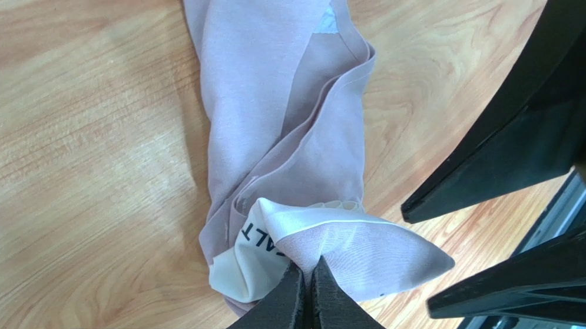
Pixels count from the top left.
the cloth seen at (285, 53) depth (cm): 16.5
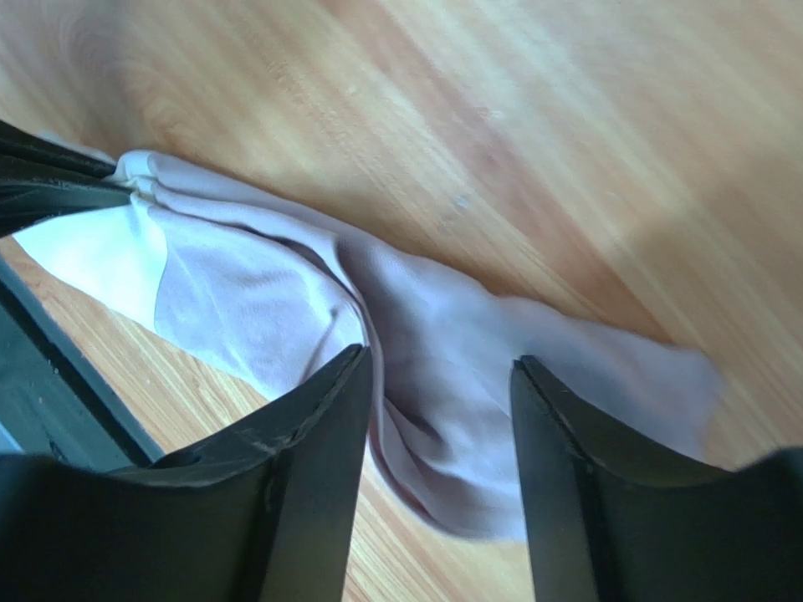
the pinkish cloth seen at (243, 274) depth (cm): 19.7
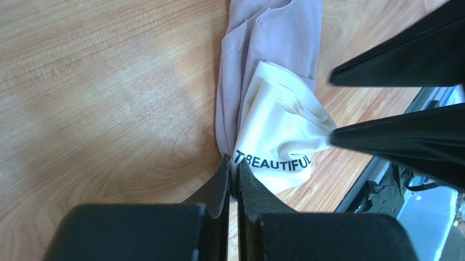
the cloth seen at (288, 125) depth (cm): 14.8
